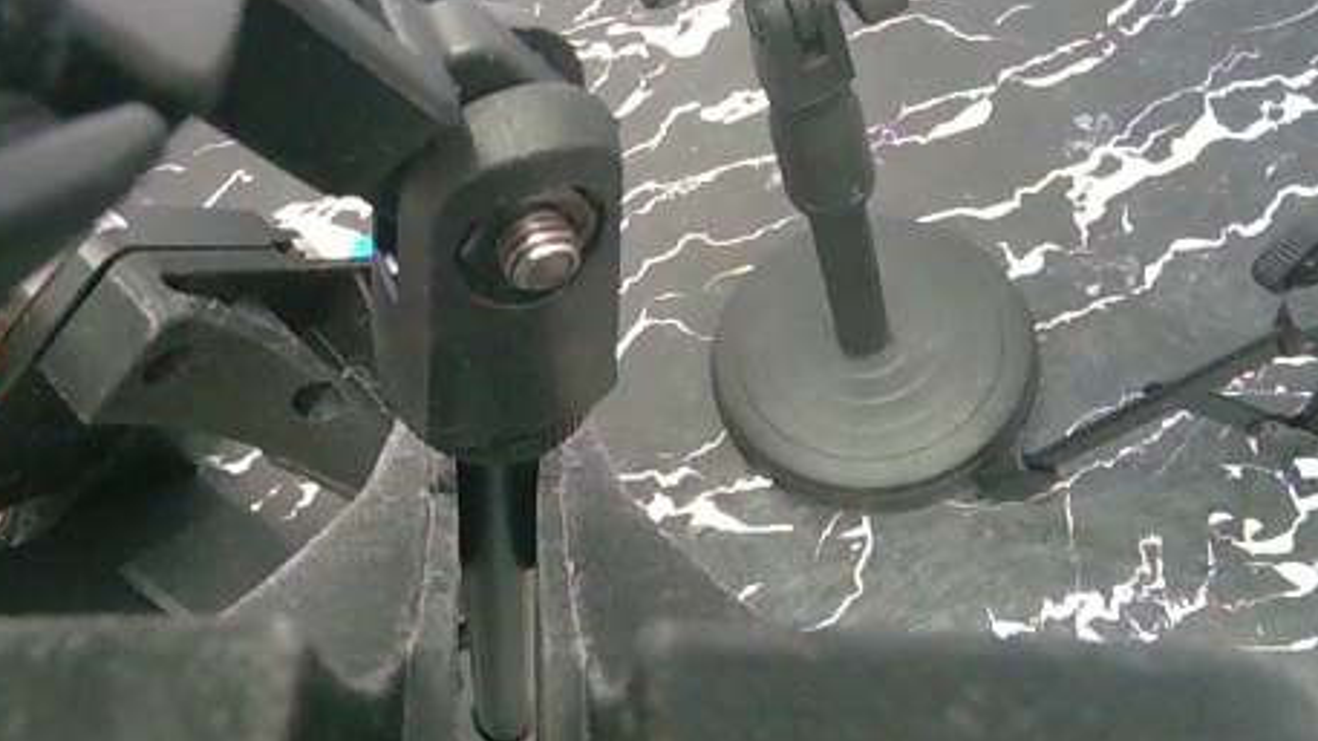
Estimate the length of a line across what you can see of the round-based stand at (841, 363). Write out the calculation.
Real size ≈ 10.6 cm
Edge pixels: (713, 363), (1036, 363)
Apparent size = 1036 - 713 = 323 px
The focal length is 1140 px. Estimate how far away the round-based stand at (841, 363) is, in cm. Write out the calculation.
Distance = focal length × real size / apparent size = 1140 × 10.6 / 323 = 37.4 cm
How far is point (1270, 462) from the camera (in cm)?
33.9
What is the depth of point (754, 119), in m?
0.476
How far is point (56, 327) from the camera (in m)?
0.161
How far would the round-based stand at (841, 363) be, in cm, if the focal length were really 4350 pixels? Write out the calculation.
Distance = focal length × real size / apparent size = 4350 × 10.6 / 323 = 142.8 cm
